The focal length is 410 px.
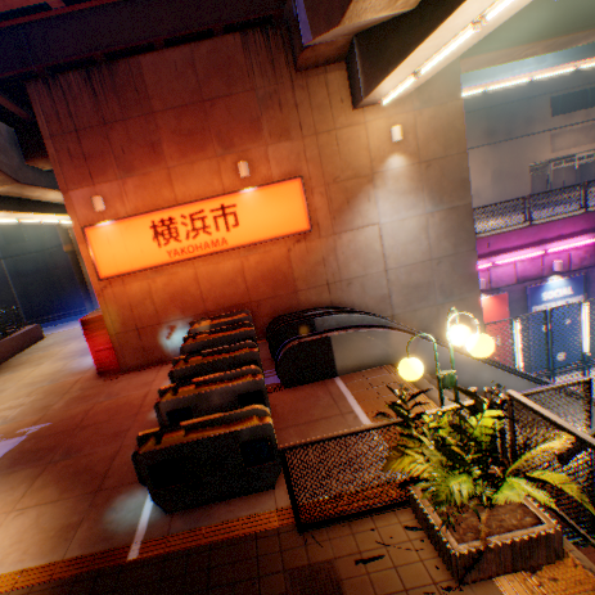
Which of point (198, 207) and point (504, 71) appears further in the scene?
point (504, 71)

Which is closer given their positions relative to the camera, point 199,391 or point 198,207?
point 199,391

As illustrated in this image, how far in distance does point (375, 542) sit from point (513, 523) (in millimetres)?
1445

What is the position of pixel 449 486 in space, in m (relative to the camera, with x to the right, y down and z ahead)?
(1.42, 1.81, 3.93)

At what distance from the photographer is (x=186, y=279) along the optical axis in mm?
12839

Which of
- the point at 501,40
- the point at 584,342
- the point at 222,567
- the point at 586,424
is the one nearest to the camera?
the point at 222,567

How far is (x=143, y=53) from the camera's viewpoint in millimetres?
12852

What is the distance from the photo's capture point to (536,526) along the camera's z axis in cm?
396

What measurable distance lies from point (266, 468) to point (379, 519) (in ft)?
5.58

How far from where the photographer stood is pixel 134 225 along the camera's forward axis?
12159mm

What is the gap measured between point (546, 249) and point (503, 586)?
18.0 m

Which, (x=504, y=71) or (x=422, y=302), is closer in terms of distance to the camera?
(x=422, y=302)

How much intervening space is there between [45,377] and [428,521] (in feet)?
48.6

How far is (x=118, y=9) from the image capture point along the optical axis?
11.5 m

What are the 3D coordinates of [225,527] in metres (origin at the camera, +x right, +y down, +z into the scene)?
(-0.97, 3.07, 5.18)

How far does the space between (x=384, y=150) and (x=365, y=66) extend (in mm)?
2652

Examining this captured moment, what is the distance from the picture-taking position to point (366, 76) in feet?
36.6

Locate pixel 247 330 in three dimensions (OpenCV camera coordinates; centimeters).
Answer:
(-139, 93, 1092)

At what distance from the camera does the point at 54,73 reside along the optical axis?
493 inches

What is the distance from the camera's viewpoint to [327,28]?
28.7ft

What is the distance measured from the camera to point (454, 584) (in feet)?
13.0

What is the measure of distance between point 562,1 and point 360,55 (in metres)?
10.6

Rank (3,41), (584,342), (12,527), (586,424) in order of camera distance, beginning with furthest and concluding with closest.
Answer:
(584,342)
(3,41)
(12,527)
(586,424)
